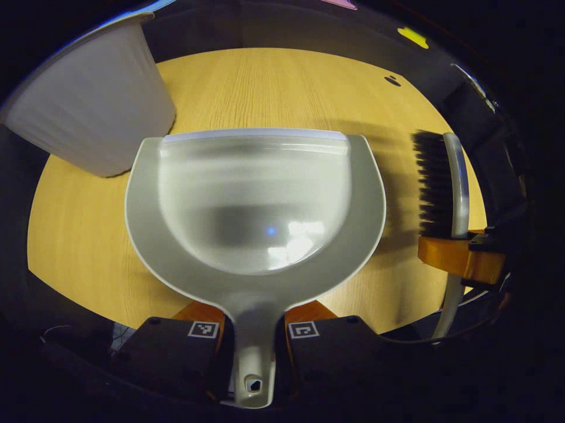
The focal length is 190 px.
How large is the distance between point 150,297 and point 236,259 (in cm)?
9.5

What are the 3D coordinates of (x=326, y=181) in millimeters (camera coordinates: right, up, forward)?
(33, 24, 134)

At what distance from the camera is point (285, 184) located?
0.130 m

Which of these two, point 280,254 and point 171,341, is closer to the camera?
point 171,341

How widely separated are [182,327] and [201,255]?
0.063 metres

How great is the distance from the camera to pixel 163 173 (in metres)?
0.117

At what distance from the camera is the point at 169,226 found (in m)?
0.116

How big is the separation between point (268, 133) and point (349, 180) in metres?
0.072

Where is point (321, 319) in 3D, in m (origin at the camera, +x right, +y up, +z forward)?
(0.021, -0.059, 0.076)

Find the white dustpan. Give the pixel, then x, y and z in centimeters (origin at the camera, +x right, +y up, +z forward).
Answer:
[252,200], at (-2.0, 0.9, 12.7)

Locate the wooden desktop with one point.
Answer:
(264, 82)

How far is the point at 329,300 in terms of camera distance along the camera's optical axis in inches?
5.32

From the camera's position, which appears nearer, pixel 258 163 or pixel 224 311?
pixel 224 311

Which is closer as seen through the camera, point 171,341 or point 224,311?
point 171,341

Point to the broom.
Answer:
[441, 182]

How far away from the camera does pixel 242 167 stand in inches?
4.93

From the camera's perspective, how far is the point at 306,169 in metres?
0.131

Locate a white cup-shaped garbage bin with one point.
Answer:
[90,118]

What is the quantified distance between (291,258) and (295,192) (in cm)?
5.1

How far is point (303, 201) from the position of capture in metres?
0.132

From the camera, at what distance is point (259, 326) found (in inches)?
3.25
